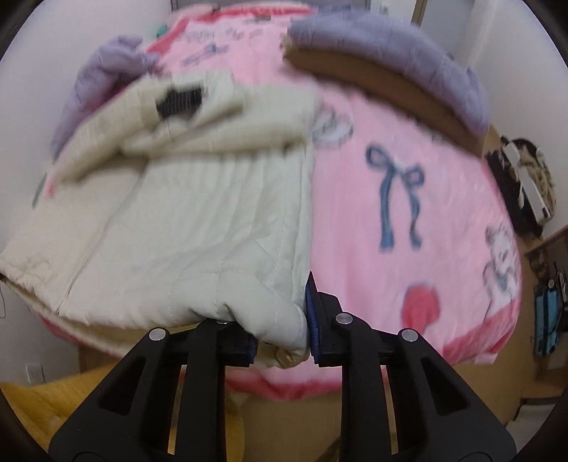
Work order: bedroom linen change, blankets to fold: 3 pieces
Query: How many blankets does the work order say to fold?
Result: 3 pieces
Query: Estimate the distance between the camera and pixel <381, 275>. Report lengths in metres.
Result: About 0.266 m.
Query: What distance is the point seen at <408, 213> from the camera at, in metres?
Result: About 0.306 m.
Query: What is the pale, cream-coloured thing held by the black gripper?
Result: It is a cream-coloured cloth that looks like a blanket.
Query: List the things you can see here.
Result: A black gripper, a cream cloth, a bed with pink patterned bedding, purple and brown pillows or cushions, something yellow, and a wooden-looking floor.
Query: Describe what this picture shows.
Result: A black gripper holds the edge of a cream-coloured cloth that is partly spread over a bed with pink patterned bedding, with a pillow at the far end.
Query: need distance pixel <171, 155> to the point seen at <408, 213>
Report lengths in metres.
Result: About 0.390 m.
